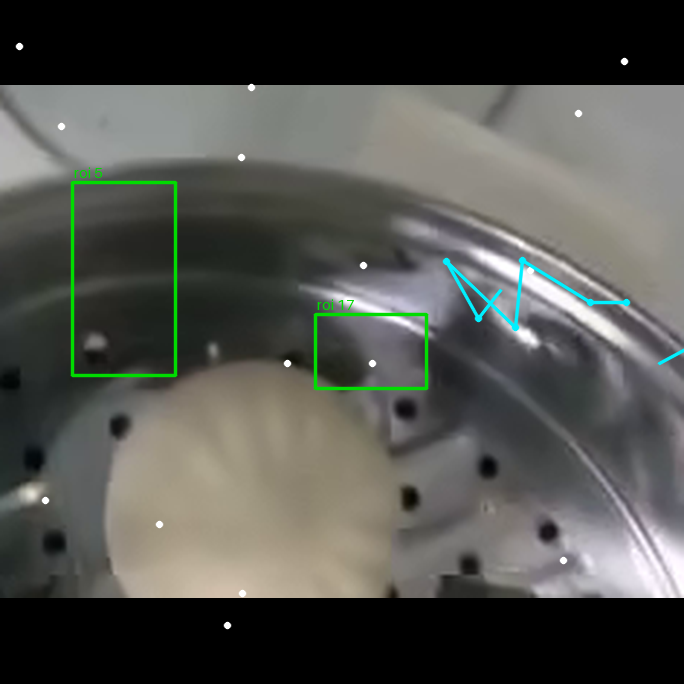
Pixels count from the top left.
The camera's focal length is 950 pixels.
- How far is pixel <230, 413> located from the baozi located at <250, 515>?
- Roughly 2.4 cm.
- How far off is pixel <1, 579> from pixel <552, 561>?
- Roughly 14.8 cm.
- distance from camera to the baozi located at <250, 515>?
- Roughly 21.5 cm.
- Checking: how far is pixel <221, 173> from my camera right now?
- Roughly 20.2 cm.
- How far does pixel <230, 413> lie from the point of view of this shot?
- Roughly 22.1 cm.
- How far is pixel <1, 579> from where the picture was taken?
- Roughly 23.8 cm.
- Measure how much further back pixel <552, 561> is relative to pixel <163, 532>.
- Roughly 5.0 cm.
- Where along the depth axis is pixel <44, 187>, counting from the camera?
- Roughly 19.1 cm.
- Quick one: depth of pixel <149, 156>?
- Roughly 42.0 cm.
